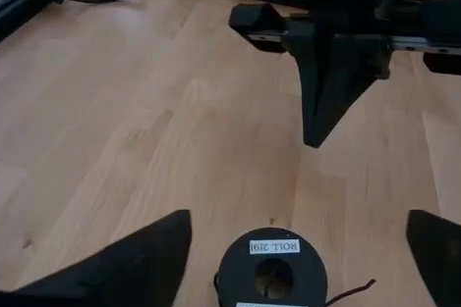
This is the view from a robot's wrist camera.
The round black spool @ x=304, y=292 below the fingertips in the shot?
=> Yes
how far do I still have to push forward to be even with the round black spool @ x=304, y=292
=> Approximately 6.0 centimeters
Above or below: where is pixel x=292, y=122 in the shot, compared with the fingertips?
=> Above
